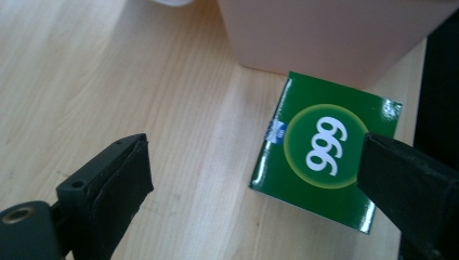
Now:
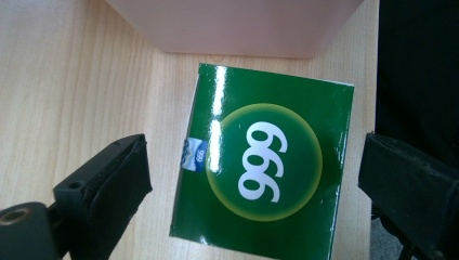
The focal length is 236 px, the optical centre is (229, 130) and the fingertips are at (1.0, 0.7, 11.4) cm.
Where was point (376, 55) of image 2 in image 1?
[418, 95]
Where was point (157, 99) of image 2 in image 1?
[231, 100]
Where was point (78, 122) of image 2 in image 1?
[165, 108]
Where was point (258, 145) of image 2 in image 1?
[325, 132]
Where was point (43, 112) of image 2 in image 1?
[141, 95]
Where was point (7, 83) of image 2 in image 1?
[118, 71]
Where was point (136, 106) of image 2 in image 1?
[213, 103]
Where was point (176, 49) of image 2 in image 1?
[255, 64]
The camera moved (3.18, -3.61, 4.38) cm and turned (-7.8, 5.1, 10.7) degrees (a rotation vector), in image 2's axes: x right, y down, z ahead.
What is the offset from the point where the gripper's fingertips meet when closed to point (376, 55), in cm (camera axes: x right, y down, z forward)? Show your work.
In image 1: (418, 95)
Lens distortion: small
Without the rotation = (418, 95) rotated by (7.8, -5.1, -10.7) degrees = (380, 33)
Parallax in y = 33 - 55 = -22 px
Pixels from centre = 33 - 130 = -97 px
Depth = (focal length · move down - pixels from centre · move ahead) / parallax = (236 · (-3.61) - (-97) · 4.38) / (-22) = (-851.96 - (-424.86)) / (-22) = -427.1 / (-22) = 19.4 cm
Right of the camera = (x - centre x) · depth / focal length = (376 - 229) · 19.4 / 236 = 12.1 cm
Down from the camera = (y - centre y) · depth / focal length = (55 - 130) · 19.4 / 236 = -6.2 cm
From the fingertips = (right, down, depth) - fingertips = (12.1, -6.2, 19.4) - (1.0, 0.7, 11.4) = (11.1, -6.9, 8.0) cm
Between the fingers? no
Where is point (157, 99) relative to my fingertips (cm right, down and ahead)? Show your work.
In image 1: (231, 100)
Lens distortion: small
Without the rotation = (231, 100) rotated by (7.8, -5.1, -10.7) degrees = (201, 69)
Parallax in x = 201 - 157 = 44 px
Pixels from centre = 201 - 229 = -28 px
Depth = (focal length · move right - pixels from centre · move ahead) / parallax = (236 · 3.18 - (-28) · 4.38) / 44 = (750.48 - (-122.64)) / 44 = 873.12 / 44 = 19.8 cm
Right of the camera = (x - centre x) · depth / focal length = (157 - 229) · 19.8 / 236 = -6.0 cm
Down from the camera = (y - centre y) · depth / focal length = (99 - 130) · 19.8 / 236 = -2.6 cm
From the fingertips = (right, down, depth) - fingertips = (-6.0, -2.6, 19.8) - (1.0, 0.7, 11.4) = (-7.0, -3.3, 8.4) cm
Between the fingers? no
